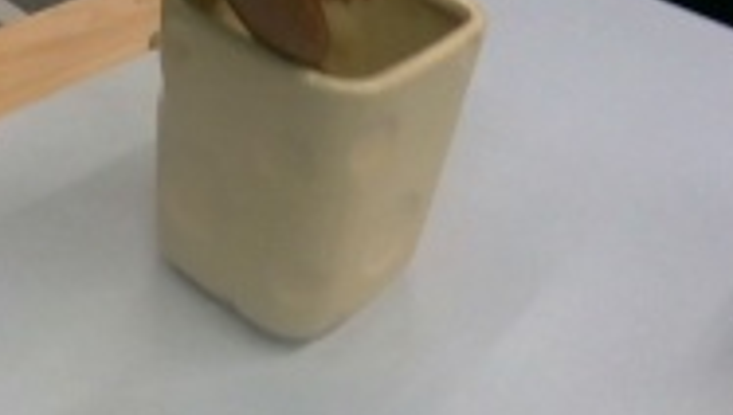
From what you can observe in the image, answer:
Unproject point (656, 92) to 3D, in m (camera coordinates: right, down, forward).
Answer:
(0.154, -0.061, 0.496)

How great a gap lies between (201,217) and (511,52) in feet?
0.885

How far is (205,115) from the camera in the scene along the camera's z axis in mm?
261

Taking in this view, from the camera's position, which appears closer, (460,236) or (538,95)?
(460,236)

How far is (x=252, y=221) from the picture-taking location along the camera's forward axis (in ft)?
0.892

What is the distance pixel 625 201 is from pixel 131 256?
228mm

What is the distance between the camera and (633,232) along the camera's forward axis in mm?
394

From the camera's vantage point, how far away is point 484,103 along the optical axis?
456 mm

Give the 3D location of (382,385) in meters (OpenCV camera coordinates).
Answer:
(0.005, 0.063, 0.298)

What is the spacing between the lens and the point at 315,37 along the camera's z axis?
229 millimetres

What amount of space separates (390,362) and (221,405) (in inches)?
2.55

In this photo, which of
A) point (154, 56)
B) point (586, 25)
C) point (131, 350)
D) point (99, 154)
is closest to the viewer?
point (131, 350)

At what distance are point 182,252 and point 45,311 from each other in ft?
0.176

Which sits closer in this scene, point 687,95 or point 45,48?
point 45,48

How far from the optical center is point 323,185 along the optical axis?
25.2cm

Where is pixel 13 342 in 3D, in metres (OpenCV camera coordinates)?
(-0.122, 0.046, 0.277)

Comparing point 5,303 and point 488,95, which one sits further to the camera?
point 488,95

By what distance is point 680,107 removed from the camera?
19.22 inches

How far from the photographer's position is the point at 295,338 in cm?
29.9

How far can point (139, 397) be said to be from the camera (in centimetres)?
27.2

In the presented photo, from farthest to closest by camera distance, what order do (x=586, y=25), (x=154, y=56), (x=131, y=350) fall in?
1. (x=586, y=25)
2. (x=154, y=56)
3. (x=131, y=350)
